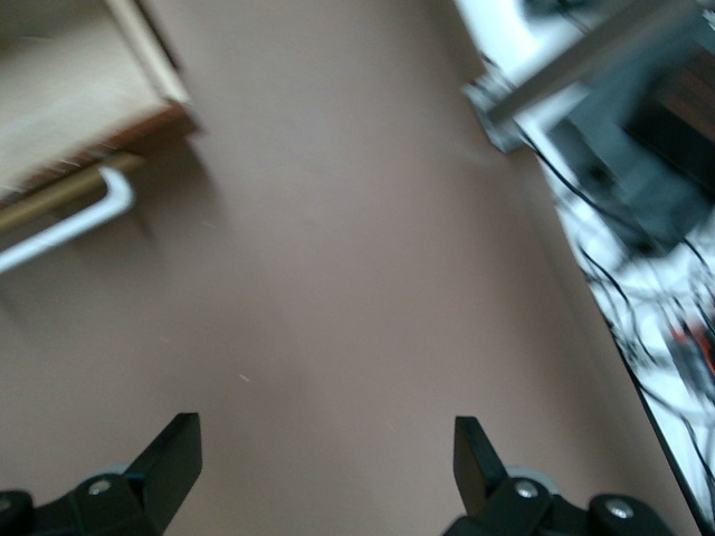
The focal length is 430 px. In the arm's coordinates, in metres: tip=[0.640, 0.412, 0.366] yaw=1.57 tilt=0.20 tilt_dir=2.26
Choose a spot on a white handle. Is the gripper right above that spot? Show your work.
White handle: at (117, 201)
Where the gripper would land: (301, 323)
Gap right in the picture ≈ -0.153 m
Gap up in the picture ≈ 0.121 m
Picture right, in the arm's axes = (cos(yaw), sin(yaw)) = (cos(1.57), sin(1.57)) = (0.001, 1.000)
Picture up, in the arm's axes = (-sin(yaw), cos(yaw)) = (-1.000, 0.001)
Move = gap right × picture right + gap up × picture up = -0.153 × (0.001, 1.000) + 0.121 × (-1.000, 0.001) = (-0.121, -0.153) m
Target = tip + move = (0.640, 0.412) + (-0.121, -0.153) = (0.519, 0.259) m
Distance to move = √((-0.121)² + (-0.153)²) = 0.195 m
Lined up (within 0.02 m)? 0.195 ≥ 0.02, so no
